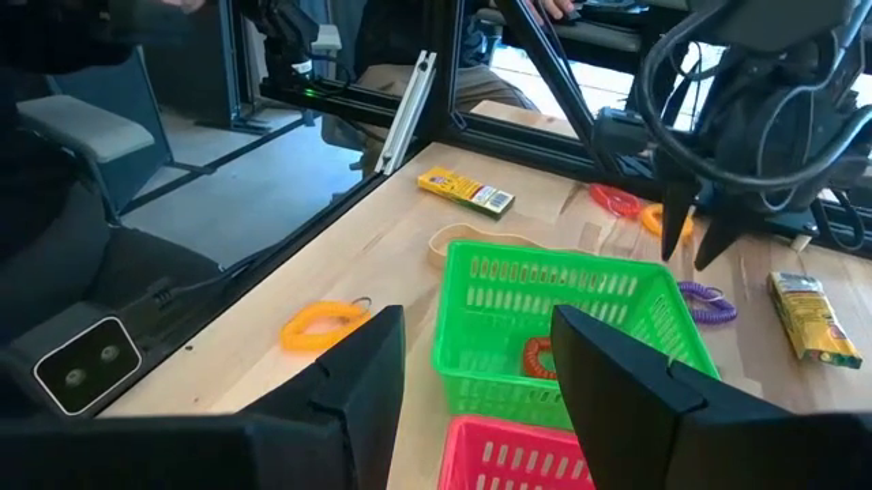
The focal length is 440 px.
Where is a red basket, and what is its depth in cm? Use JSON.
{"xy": [504, 455], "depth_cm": 20.6}
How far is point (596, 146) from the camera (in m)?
0.30
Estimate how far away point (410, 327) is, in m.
0.32
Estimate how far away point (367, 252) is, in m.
0.38
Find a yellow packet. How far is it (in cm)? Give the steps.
Pixel: (822, 342)
Endpoints: (788, 335), (833, 310)
Apparent size = √((833 - 788)² + (335 - 310)²) = 51 px
Real size ≈ 3.7 cm
Distance = focal length × real size / apparent size = 440 × 3.7 / 51 = 31.9 cm
